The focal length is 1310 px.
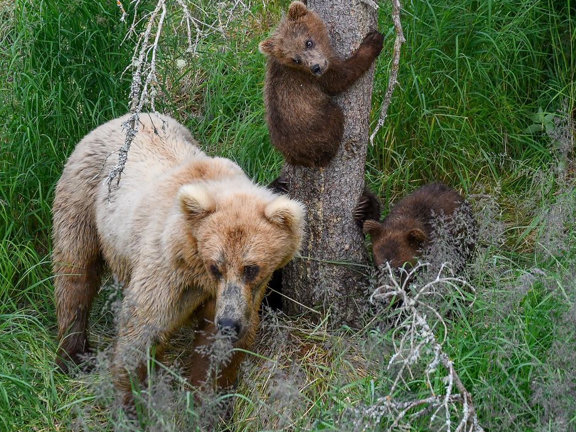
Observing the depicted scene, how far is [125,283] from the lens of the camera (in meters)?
8.10

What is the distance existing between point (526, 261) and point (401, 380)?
2906 millimetres

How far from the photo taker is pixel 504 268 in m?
8.81

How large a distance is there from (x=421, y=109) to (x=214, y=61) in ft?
8.58

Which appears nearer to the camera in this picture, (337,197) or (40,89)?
(337,197)

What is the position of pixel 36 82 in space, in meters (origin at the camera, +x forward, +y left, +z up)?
(10.15, 1.96, 1.04)

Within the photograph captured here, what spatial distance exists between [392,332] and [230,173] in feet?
6.15

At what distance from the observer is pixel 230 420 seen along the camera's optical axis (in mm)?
7568

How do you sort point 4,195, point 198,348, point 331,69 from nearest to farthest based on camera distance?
point 198,348, point 331,69, point 4,195

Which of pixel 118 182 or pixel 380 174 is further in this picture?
pixel 380 174

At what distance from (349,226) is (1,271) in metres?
2.47

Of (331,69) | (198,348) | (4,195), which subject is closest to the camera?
(198,348)

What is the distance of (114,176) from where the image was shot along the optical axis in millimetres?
6931

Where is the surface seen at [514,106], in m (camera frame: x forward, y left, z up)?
(10.71, -1.85, 0.89)

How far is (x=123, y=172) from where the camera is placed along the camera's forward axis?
8.38m

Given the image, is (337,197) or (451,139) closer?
(337,197)

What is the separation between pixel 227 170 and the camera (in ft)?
26.0

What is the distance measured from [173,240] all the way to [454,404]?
5.99 ft

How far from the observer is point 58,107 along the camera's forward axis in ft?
32.9

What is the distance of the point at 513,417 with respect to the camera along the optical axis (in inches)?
213

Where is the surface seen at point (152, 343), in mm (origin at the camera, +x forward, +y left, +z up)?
(7141, 741, -697)

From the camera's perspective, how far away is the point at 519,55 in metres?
10.9

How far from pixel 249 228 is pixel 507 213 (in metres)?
3.84
